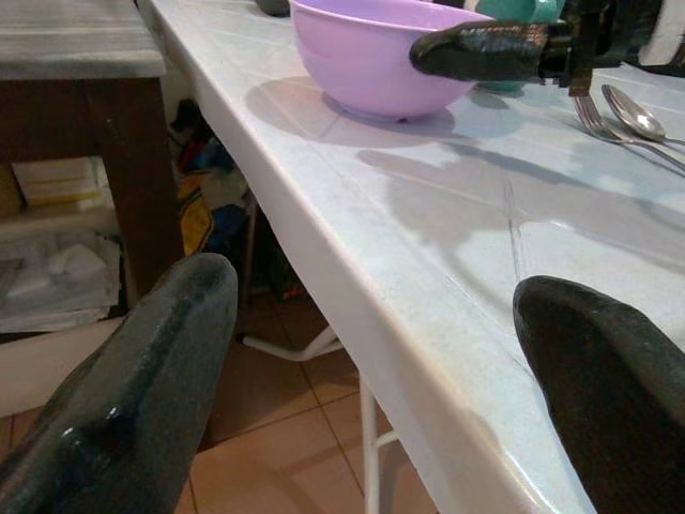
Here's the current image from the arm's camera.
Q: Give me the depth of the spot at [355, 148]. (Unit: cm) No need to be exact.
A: 25 cm
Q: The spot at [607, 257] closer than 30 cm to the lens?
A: yep
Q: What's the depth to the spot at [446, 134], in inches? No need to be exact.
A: 11 in
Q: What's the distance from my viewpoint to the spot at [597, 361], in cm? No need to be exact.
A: 7 cm
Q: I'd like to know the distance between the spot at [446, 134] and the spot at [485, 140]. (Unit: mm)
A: 26 mm
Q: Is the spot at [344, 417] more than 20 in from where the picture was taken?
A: yep
